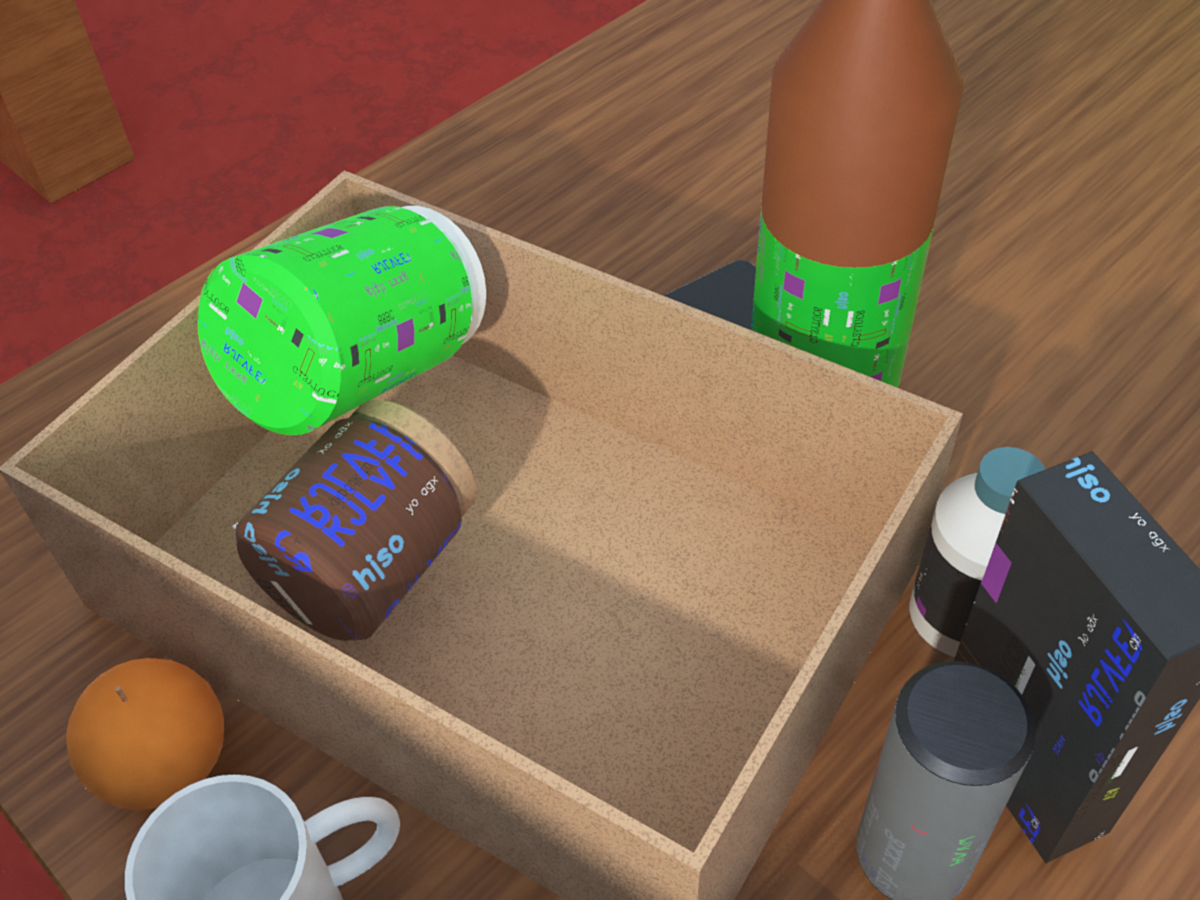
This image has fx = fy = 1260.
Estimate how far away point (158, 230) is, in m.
2.004
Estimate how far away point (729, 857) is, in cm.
51.4
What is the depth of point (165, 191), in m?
2.067
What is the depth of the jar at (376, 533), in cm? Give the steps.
True span: about 8.1 cm
Opposite edges: (298, 460), (421, 575)
Span in pixels = sqrt((421 - 298)^2 + (575 - 460)^2) = 168 px
Distance from the camera = focal length * true span / span in pixels = 1260 * 8.1 / 168 = 60.8 cm
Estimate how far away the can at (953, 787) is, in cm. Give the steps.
True span: about 5.2 cm
Opposite edges: (877, 765), (1006, 803)
Span in pixels = sqrt((1006 - 877)^2 + (803 - 765)^2) = 134 px
Distance from the camera = focal length * true span / span in pixels = 1260 * 5.2 / 134 = 48.9 cm
